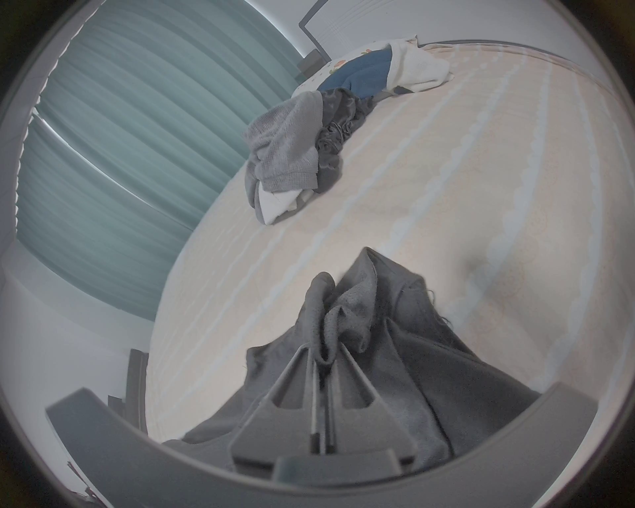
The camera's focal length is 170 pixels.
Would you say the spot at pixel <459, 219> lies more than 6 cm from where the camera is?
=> Yes
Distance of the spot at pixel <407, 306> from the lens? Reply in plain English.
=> That's 10.3 cm.
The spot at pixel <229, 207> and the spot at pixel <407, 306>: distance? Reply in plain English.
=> ~67.4 cm
